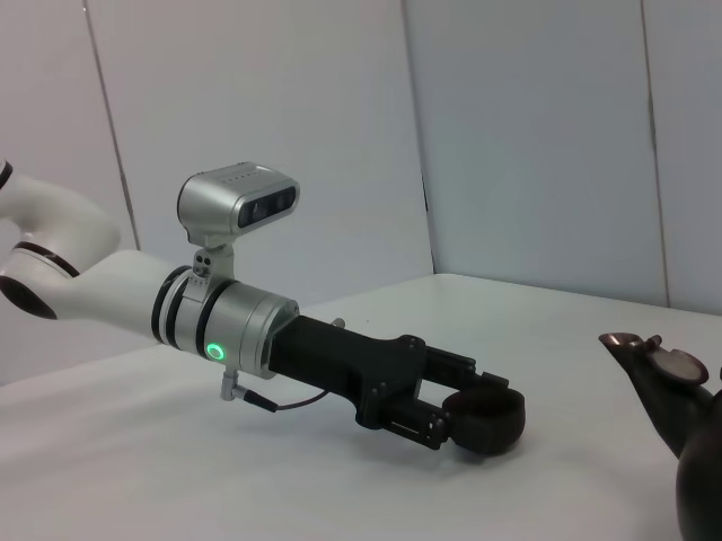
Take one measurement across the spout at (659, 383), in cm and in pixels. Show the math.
Physical size ≈ 2.8 cm
Opposite edges: (640, 396), (696, 360)
Size in the image = √((696 - 640)² + (396 - 360)²) = 67 px
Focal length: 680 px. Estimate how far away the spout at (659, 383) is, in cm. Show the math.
Distance from the camera = focal length × physical size / size in the image = 680 × 2.8 / 67 = 28.4 cm
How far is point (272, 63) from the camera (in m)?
0.835
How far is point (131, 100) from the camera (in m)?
0.756
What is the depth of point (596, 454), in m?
0.405
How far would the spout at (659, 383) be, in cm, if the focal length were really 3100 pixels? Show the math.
Distance from the camera = focal length × physical size / size in the image = 3100 × 2.8 / 67 = 129.6 cm
